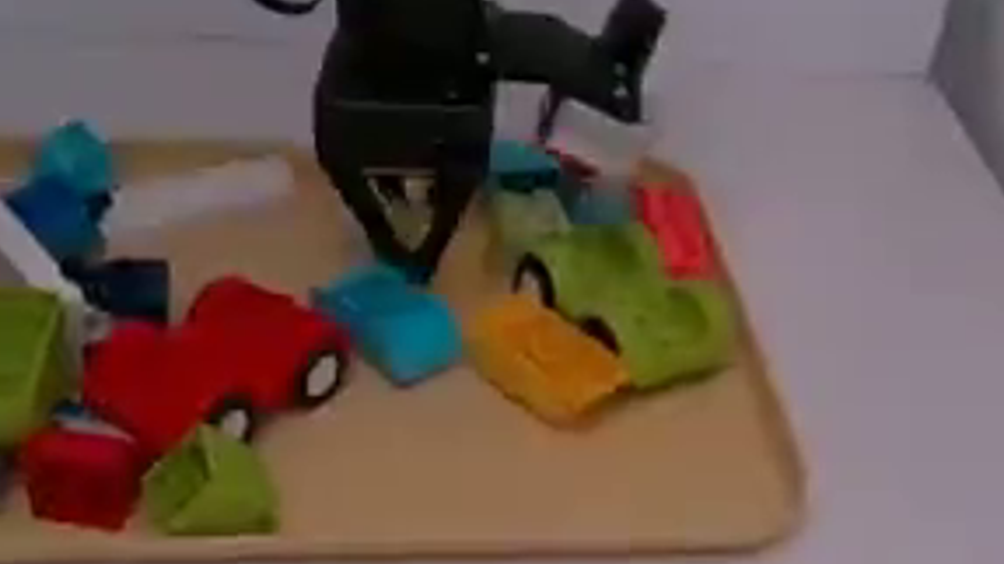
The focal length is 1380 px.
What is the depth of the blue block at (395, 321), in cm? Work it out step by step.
Actual size ≈ 5.7 cm
Endpoints: (351, 277), (445, 371)
Size in the image = √((445 - 351)² + (371 - 277)²) = 133 px
Distance = focal length · actual size / size in the image = 1380 · 5.7 / 133 = 59.1 cm
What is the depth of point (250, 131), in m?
0.70
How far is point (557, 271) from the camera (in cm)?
58.4
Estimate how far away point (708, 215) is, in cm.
66.9
